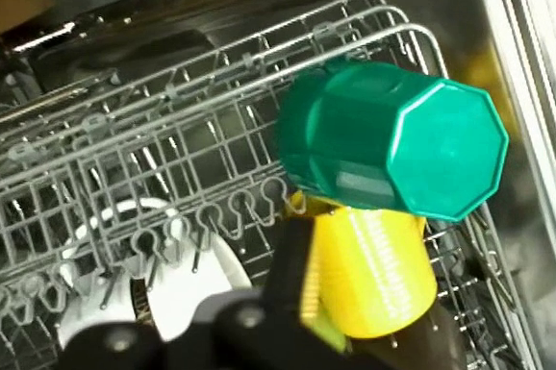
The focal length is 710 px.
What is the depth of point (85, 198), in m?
0.408
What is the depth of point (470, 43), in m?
0.572
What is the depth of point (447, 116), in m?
0.321
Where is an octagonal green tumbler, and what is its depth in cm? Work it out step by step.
Position in the image: (392, 135)
Edge pixels: (375, 208), (407, 70)
Span in pixels = sqrt((407 - 375)**2 + (208 - 70)**2) = 142 px
Physical span ~ 6.8 cm
Depth = focal length * physical span / span in pixels = 710 * 6.8 / 142 = 34.0 cm
